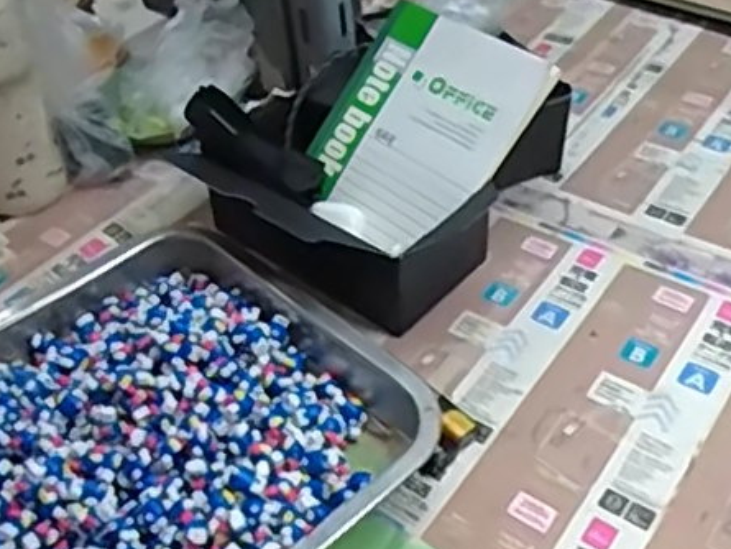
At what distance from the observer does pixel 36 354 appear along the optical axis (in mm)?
582

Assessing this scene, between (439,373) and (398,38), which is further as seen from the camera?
(398,38)

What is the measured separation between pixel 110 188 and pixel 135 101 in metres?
0.08

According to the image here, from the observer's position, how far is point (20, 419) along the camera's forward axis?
526 mm

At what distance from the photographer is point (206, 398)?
52.2 cm

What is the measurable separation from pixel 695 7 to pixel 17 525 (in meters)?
0.77

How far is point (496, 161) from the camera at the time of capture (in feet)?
2.01

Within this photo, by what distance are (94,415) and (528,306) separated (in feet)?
0.93

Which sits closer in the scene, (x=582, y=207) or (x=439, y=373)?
(x=439, y=373)

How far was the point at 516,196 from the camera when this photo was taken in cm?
70.5

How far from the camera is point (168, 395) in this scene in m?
0.54

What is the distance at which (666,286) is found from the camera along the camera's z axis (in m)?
0.63

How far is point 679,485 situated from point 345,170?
301mm

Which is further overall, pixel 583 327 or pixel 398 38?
pixel 398 38

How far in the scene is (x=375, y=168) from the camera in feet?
2.17

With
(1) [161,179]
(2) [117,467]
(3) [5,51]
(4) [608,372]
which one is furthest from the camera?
(1) [161,179]

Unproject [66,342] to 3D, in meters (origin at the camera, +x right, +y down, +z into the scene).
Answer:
(-0.188, 0.042, 0.583)

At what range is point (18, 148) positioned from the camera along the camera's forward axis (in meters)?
0.68

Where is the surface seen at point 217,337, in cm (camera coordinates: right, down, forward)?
(-9.0, 3.7, 56.4)

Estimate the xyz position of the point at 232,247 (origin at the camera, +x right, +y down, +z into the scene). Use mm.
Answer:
(-97, -20, 673)

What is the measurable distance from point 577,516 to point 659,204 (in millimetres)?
279

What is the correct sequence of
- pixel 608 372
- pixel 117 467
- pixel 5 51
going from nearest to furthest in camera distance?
pixel 117 467 → pixel 608 372 → pixel 5 51

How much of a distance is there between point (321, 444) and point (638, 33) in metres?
0.56
